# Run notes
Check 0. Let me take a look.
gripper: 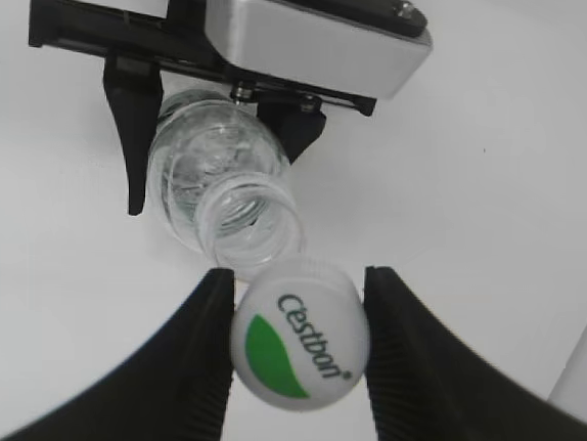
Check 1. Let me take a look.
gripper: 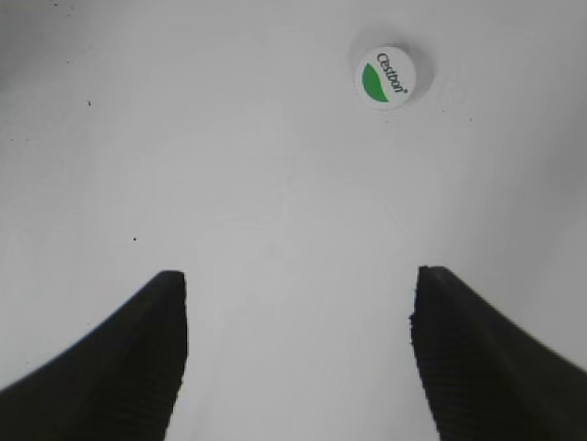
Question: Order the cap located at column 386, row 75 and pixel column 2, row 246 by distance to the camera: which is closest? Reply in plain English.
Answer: The cap located at column 386, row 75, by the look of it.

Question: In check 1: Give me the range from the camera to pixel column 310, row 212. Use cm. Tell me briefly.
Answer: Depth: 27.3 centimetres.

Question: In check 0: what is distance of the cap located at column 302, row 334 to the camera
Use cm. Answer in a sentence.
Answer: It's 10.4 centimetres away.

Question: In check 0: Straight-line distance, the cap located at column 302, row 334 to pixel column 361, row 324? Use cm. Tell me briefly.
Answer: Looks like 1.3 centimetres.

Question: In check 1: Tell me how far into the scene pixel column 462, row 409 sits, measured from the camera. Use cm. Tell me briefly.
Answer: 9.2 centimetres from the camera.

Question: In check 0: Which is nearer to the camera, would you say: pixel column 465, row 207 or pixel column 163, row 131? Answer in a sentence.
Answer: Pixel column 163, row 131 is closest.

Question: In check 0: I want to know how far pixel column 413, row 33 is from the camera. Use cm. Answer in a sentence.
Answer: I'd say 16.5 centimetres.

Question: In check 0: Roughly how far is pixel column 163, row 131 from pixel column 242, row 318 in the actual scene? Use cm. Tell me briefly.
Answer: About 12.7 centimetres.

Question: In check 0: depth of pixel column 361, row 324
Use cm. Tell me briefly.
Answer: Close to 10.6 centimetres.

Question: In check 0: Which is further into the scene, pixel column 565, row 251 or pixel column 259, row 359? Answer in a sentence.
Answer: Pixel column 565, row 251 is further away.

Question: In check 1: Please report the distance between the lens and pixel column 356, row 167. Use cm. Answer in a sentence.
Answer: The camera is 26.3 centimetres from pixel column 356, row 167.

